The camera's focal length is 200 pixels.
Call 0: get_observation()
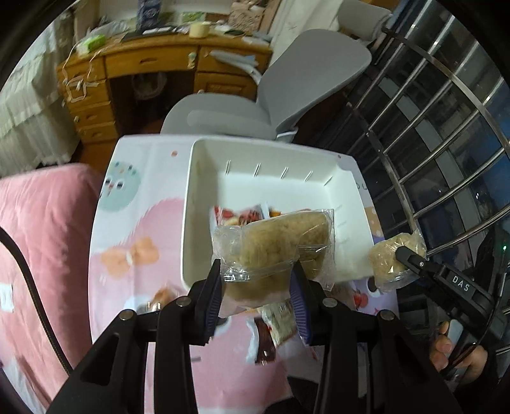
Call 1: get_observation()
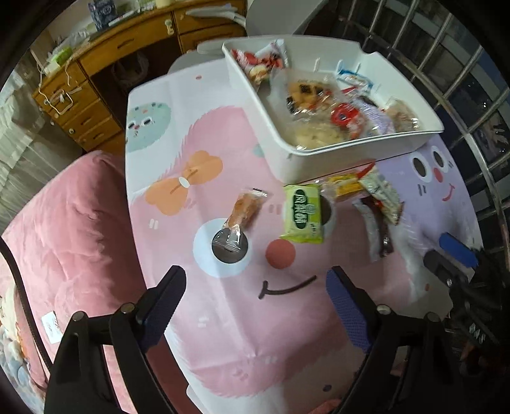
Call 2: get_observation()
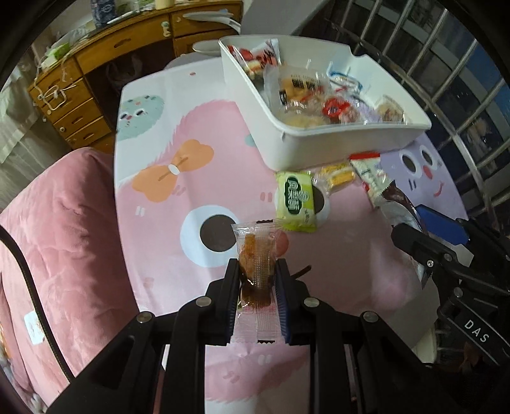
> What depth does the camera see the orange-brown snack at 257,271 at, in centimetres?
11.5
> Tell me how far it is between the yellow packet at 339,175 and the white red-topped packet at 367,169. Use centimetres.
4.9
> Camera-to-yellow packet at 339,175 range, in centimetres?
22.4
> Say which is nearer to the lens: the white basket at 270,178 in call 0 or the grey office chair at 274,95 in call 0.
white basket
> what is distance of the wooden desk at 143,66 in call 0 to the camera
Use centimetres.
63.5
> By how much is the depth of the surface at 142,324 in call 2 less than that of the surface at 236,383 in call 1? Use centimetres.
11.3
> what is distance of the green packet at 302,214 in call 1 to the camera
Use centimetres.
21.3
